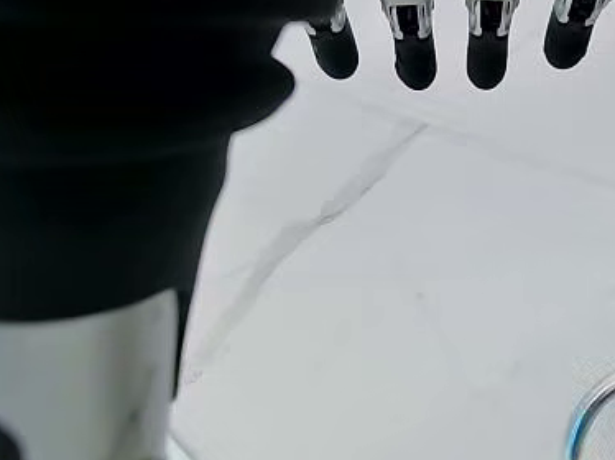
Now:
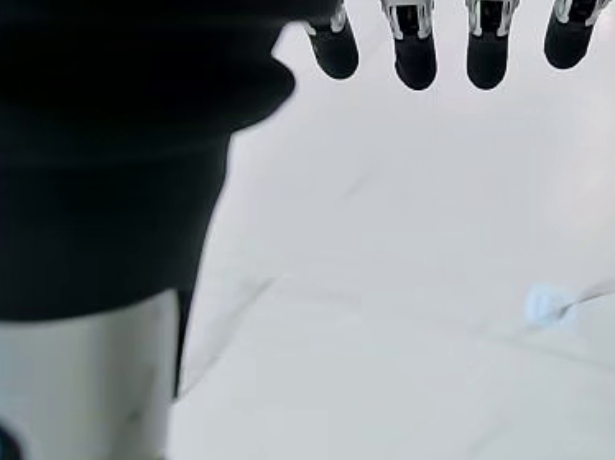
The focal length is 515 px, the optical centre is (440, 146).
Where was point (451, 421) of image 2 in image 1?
[587, 267]
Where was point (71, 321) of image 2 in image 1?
on the gripper
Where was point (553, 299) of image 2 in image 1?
out of view
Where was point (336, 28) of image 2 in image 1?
on the gripper
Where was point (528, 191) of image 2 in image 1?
out of view
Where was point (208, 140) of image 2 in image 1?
on the gripper
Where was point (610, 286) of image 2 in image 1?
out of view
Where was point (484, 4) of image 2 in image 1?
on the gripper
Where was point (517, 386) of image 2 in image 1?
out of view
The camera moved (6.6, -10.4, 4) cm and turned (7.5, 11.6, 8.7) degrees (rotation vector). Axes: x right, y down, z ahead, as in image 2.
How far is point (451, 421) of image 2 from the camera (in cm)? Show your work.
Match in image 1: (587, 267)
Lens distortion: small
Without the rotation = (587, 267) rotated by (-7.5, -11.6, -8.7) degrees = (504, 318)
Shift in y = 318 - 421 = -103 px
Pixels from centre = 318 - 146 = 172 px
Depth = (focal length * move down - pixels from centre * move ahead) / shift = (515 * (-10.4) - 172 * 4) / (-103) = (-5356 - 688) / (-103) = -6044 / (-103) = 58.7 cm
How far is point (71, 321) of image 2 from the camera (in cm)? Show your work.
Match in image 1: it moves with the camera, so can't triangulate
Depth by eye ~ 5.6 cm
